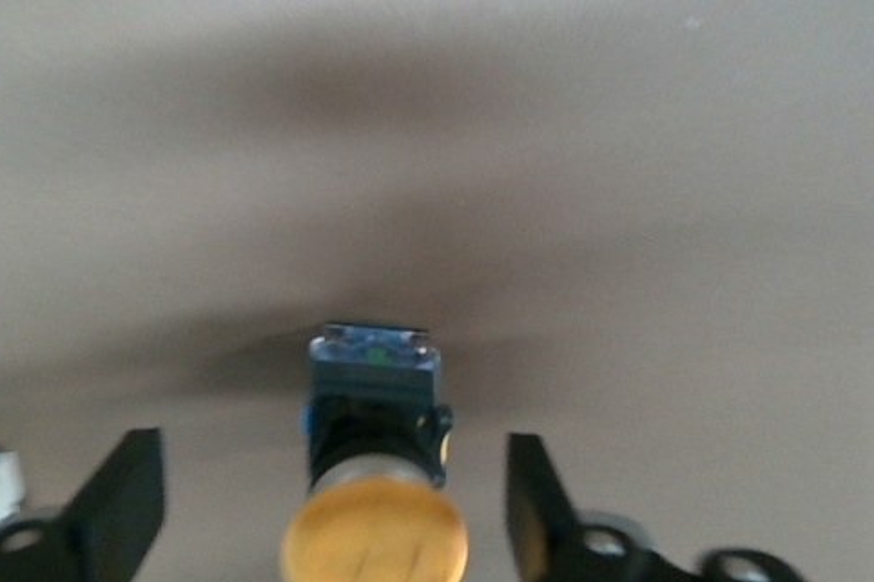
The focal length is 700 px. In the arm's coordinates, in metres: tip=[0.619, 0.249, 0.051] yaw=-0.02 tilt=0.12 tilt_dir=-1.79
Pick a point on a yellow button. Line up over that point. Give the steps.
Yellow button: pixel (374, 539)
Spot straight below the gripper: (340, 461)
Offset right in the image ≈ 0.009 m
Offset up in the image ≈ 0.000 m
Image right, in the arm's axes = (cos(yaw), sin(yaw)) = (cos(-0.02), sin(-0.02)) = (1.000, -0.020)
Image up, in the arm's axes = (-sin(yaw), cos(yaw)) = (0.020, 1.000)
Move = offset right · image right + offset up · image up = 0.009 · (1.000, -0.020) + 0.000 · (0.020, 1.000) = (0.009, 0.000) m
Target = tip + move = (0.619, 0.249) + (0.009, 0.000) = (0.628, 0.249) m
Distance to move = √(0.009² + 0.000²) = 0.009 m
Lined up already (within 0.02 m)? 0.009 < 0.02, so yes
